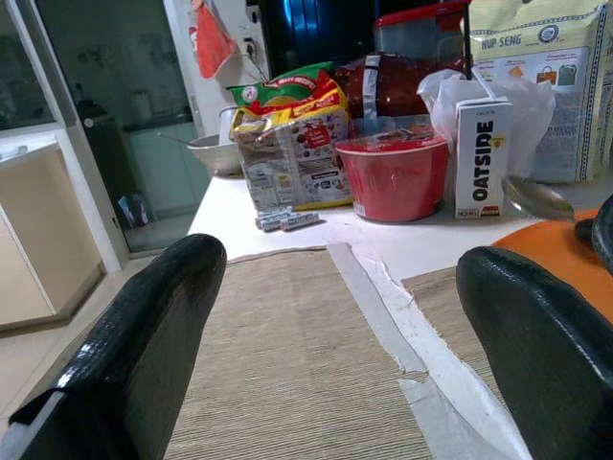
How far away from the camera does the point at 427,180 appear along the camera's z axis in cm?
40.2

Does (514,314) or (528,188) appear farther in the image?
(528,188)

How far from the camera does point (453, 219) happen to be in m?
0.41

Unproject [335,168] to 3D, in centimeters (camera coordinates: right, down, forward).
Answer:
(3.1, -7.5, 47.9)

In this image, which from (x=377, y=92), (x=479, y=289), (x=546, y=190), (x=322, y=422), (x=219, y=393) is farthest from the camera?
(x=377, y=92)

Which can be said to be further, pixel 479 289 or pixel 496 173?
pixel 496 173

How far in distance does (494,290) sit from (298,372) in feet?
0.60

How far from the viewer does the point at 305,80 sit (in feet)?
1.78

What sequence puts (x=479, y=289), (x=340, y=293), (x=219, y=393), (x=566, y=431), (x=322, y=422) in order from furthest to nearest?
(x=340, y=293)
(x=219, y=393)
(x=322, y=422)
(x=479, y=289)
(x=566, y=431)

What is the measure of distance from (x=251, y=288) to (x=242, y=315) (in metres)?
0.04

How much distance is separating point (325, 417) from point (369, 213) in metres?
0.27

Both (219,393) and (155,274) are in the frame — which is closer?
(155,274)

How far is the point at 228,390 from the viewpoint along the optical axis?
237 mm

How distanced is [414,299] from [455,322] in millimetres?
39

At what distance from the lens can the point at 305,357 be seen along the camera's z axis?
10.01 inches

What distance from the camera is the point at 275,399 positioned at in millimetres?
225

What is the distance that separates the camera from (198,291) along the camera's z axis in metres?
0.09

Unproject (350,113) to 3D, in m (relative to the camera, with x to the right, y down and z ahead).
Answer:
(0.050, -0.146, 0.492)

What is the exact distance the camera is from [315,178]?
488mm

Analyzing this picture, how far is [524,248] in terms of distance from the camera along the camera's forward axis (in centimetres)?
31.1

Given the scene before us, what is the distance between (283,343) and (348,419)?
0.08m

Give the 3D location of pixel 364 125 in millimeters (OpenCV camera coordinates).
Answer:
(71, -137, 514)

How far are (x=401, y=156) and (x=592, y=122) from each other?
208 millimetres
